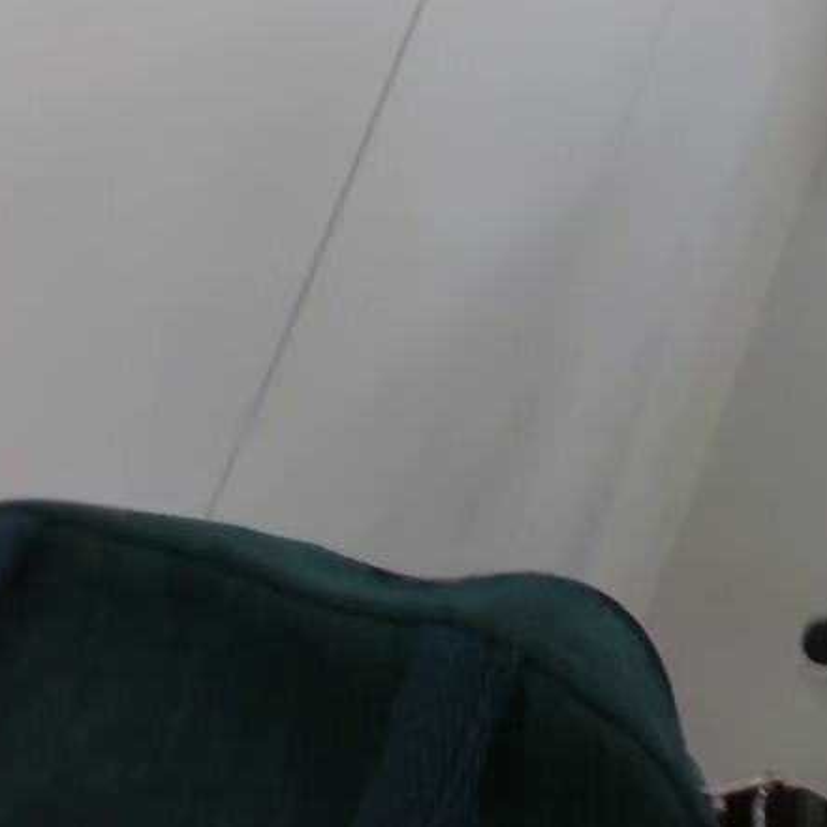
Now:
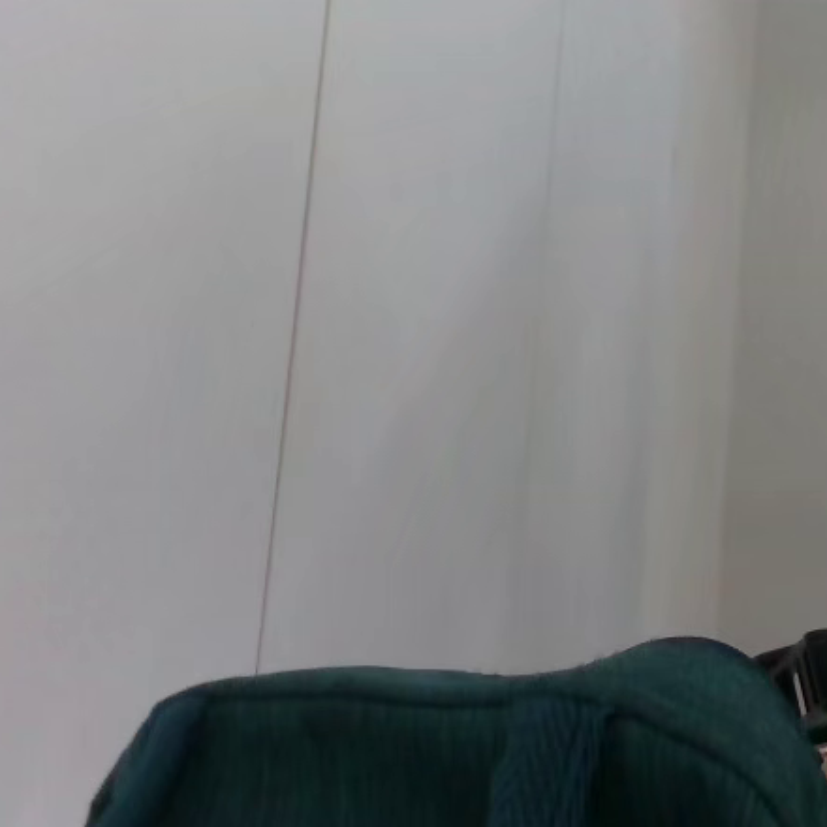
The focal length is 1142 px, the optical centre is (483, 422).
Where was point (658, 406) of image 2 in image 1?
[642, 427]
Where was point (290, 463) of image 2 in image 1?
[283, 361]
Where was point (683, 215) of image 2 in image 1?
[719, 251]
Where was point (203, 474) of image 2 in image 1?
[198, 344]
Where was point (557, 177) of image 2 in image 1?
[614, 173]
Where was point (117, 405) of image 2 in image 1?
[136, 248]
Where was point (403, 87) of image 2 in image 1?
[496, 34]
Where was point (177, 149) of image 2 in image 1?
[266, 18]
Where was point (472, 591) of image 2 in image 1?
[418, 544]
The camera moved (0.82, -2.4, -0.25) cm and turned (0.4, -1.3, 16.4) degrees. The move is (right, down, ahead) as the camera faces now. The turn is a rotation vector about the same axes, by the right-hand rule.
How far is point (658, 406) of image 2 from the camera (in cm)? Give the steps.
Match in image 1: (642, 427)
Lens distortion: small
With the camera's turn undone = (642, 427) rotated by (-0.4, 1.3, -16.4) degrees = (664, 386)
Disparity in y = 386 − 406 = -20 px
Pixels from centre = 386 − 422 = -36 px
Depth = (focal length × move down − pixels from centre × move ahead) ÷ disparity = (1142 × (-2.4) − (-36) × (-0.25)) ÷ (-20) = (-2740.8 − 9) ÷ (-20) = -2749.8 ÷ (-20) = 137.5 cm
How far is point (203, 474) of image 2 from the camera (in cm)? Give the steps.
Match in image 1: (198, 344)
Lens distortion: small
With the camera's turn undone = (198, 344) rotated by (-0.4, 1.3, -16.4) degrees = (216, 432)
Disparity in y = 432 − 474 = -42 px
Pixels from centre = 432 − 422 = 10 px
Depth = (focal length × move down − pixels from centre × move ahead) ÷ disparity = (1142 × (-2.4) − 10 × (-0.25)) ÷ (-42) = (-2740.8 − (-2.5)) ÷ (-42) = -2738.3 ÷ (-42) = 65.2 cm
